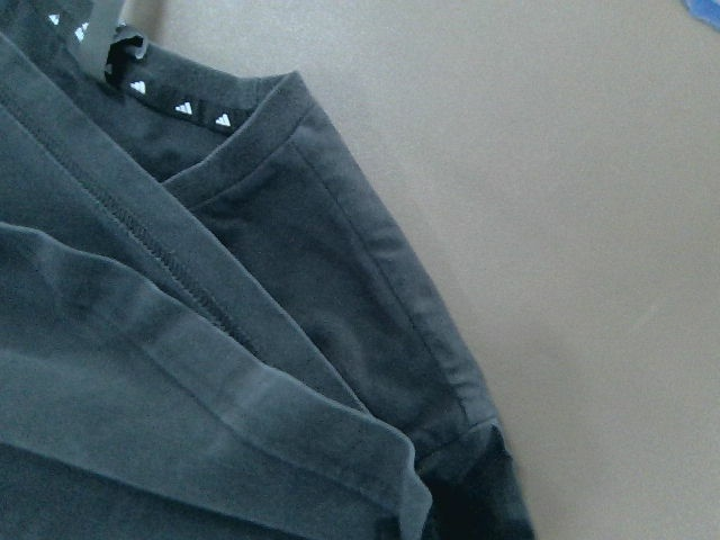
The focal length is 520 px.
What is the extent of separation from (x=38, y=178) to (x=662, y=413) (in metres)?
0.25

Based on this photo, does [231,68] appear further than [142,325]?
Yes

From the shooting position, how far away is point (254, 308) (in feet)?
0.63

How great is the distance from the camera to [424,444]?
0.607ft

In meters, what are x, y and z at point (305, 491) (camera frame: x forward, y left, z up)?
(0.174, 0.019, -0.075)

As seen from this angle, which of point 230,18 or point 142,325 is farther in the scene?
point 230,18

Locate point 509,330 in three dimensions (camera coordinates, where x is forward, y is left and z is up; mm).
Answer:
(192, -54, -23)

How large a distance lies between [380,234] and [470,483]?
0.10 metres

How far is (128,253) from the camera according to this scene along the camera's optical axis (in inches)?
7.70

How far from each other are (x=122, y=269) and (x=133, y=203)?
0.03 m

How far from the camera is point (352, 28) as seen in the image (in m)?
0.21

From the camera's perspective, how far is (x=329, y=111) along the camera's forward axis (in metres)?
0.21

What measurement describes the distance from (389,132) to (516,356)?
98mm

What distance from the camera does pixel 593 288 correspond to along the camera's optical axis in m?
0.19

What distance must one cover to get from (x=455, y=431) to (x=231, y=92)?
0.511 feet

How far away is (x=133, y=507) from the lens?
17.6 cm

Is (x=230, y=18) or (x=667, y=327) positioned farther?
(x=230, y=18)

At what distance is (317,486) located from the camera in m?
0.17

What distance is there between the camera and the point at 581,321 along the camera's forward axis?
18.8cm

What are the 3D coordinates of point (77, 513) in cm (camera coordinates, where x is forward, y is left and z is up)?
(17.4, 9.6, -8.3)

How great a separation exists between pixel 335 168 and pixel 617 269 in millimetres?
110
